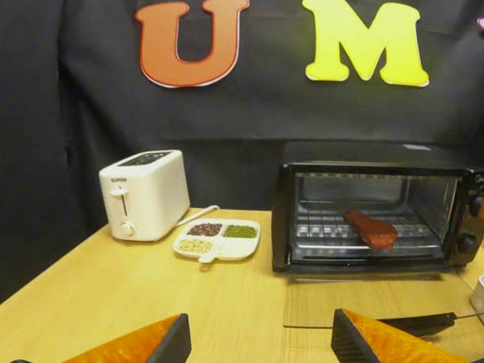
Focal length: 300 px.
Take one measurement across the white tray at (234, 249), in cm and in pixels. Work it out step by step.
Physical size ≈ 14.9 cm
Edge pixels: (177, 236), (258, 241)
Apparent size = √((258 - 177)² + (241 - 236)²) = 81 px
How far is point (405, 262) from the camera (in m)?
0.411
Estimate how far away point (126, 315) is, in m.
0.335
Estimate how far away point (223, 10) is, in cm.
63.6
